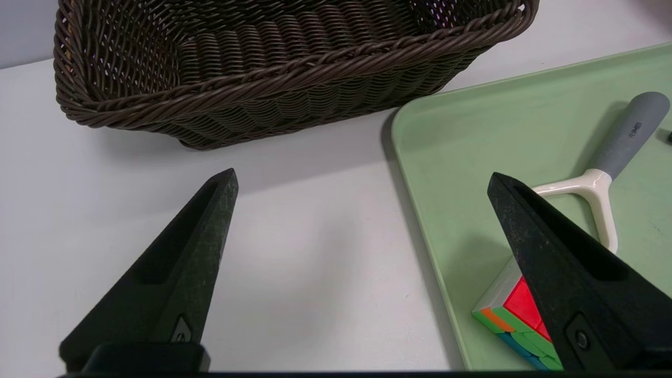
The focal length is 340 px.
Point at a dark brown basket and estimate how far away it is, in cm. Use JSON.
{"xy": [262, 84], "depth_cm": 19.1}
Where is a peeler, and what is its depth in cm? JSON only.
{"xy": [604, 178], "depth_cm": 23.4}
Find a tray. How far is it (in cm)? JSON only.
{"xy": [446, 142], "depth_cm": 27.5}
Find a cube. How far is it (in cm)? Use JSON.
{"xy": [506, 310], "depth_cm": 16.9}
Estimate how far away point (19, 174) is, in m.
0.30
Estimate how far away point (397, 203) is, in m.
0.26
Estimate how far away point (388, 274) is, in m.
0.24
